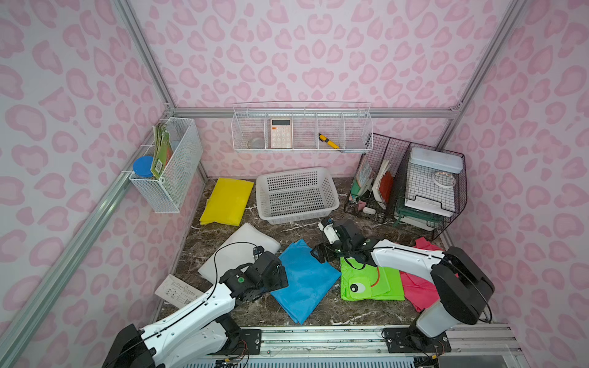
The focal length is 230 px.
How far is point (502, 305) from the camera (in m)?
0.81
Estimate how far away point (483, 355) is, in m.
0.72
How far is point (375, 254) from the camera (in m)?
0.62
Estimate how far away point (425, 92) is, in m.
0.93
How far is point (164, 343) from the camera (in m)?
0.43
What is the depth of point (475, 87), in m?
0.88
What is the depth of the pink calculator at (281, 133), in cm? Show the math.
Opposite edges: (281, 118), (281, 148)
Actual size ≈ 12.9 cm
Size in pixels = 148 - 118 = 30 px
Depth = focal length · actual size / size in pixels = 230 · 12.9 / 30 = 98.9 cm
